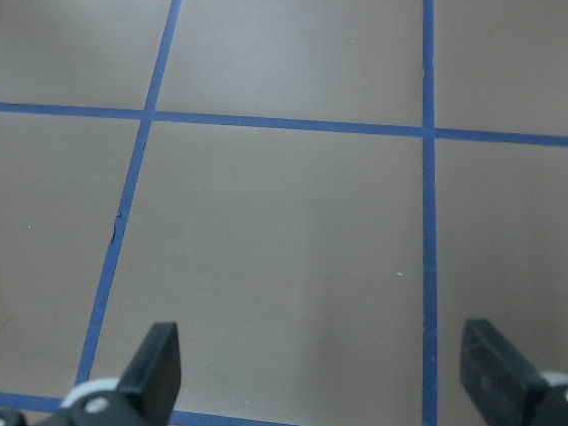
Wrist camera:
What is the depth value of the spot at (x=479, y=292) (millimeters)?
Looks like 340 mm.
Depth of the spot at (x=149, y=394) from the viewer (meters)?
Around 0.115 m.
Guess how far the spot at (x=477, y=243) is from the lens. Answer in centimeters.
35.3 cm or so.
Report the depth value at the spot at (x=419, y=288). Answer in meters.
Looks like 0.343 m.
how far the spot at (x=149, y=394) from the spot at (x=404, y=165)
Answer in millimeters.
approx 307 mm
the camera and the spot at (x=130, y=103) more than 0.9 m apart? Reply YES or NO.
NO.
